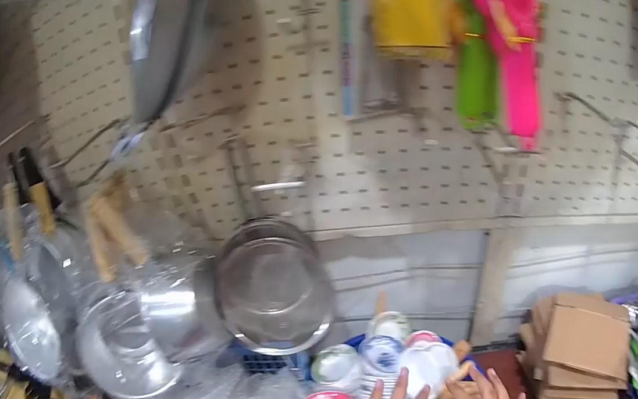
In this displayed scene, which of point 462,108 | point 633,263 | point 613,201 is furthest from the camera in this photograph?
point 633,263

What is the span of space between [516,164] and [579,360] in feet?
1.151

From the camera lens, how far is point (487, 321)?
67.9 cm

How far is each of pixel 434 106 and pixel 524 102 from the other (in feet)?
0.571

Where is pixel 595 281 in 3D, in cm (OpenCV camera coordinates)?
(64.2, 17.7, 64.0)

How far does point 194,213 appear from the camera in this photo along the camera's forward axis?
57.0 centimetres

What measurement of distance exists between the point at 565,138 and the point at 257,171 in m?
0.456

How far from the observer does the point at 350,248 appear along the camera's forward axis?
639 millimetres

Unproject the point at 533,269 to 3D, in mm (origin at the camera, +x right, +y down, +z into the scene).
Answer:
(450, 140, 648)

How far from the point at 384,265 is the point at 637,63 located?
1.850 feet

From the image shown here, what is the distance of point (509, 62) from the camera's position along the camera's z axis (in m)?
0.262

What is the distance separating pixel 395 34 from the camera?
0.295 meters

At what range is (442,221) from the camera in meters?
0.541

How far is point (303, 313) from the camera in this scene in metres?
0.520

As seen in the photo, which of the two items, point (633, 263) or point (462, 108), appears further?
point (633, 263)

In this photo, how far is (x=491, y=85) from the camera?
0.998ft

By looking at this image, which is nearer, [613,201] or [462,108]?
[462,108]

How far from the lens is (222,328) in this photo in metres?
0.518

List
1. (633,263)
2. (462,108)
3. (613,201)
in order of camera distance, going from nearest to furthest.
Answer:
1. (462,108)
2. (613,201)
3. (633,263)

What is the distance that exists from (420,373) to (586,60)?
1.738 feet

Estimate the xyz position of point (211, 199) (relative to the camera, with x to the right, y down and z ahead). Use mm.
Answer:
(-174, -4, 563)

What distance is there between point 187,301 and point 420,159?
380 millimetres
